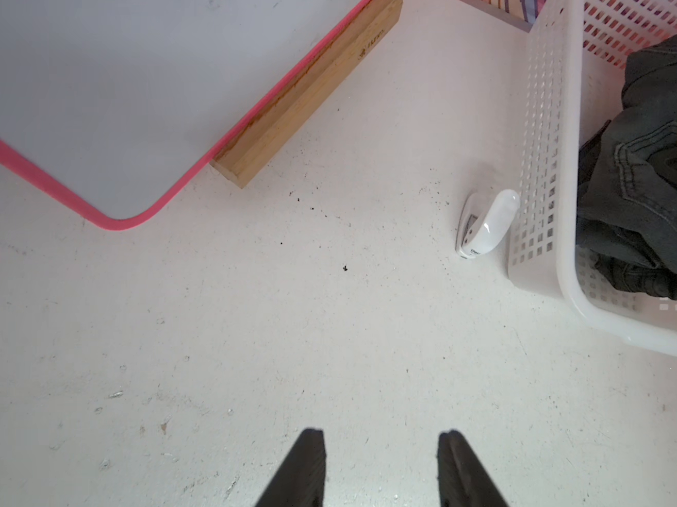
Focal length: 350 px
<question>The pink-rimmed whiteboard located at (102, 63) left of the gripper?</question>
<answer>Yes</answer>
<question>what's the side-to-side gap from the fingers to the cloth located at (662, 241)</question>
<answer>23.0 centimetres right</answer>
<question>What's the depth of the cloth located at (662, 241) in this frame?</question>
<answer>28.0 centimetres</answer>
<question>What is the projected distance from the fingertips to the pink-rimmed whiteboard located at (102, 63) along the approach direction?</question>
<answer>8.1 centimetres</answer>
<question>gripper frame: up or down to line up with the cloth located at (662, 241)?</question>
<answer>Down</answer>
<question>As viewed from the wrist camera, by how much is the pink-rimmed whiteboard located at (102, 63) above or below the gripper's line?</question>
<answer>9.0 centimetres up</answer>
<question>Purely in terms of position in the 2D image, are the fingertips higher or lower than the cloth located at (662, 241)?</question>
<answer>Lower</answer>
